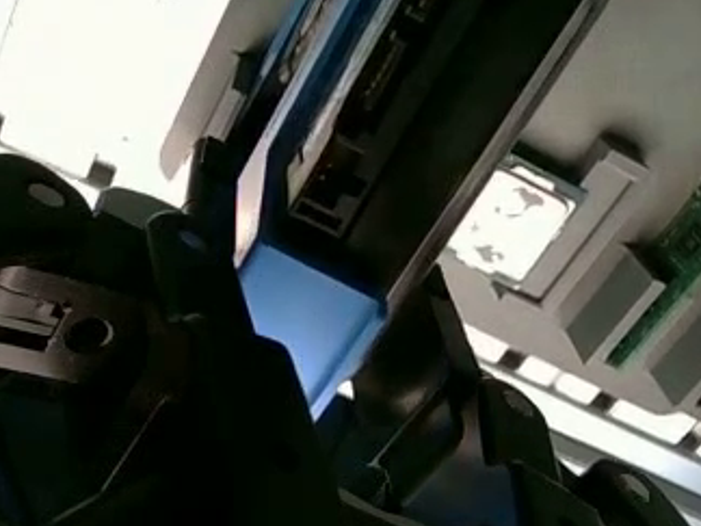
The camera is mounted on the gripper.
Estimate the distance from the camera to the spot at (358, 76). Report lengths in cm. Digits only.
11.6

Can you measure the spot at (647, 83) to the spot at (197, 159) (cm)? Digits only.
17.0

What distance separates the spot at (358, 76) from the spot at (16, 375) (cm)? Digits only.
5.9

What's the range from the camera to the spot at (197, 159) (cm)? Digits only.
14.7

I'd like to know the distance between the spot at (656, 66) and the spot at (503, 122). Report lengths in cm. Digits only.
16.9

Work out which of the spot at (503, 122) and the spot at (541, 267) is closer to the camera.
spot at (503, 122)

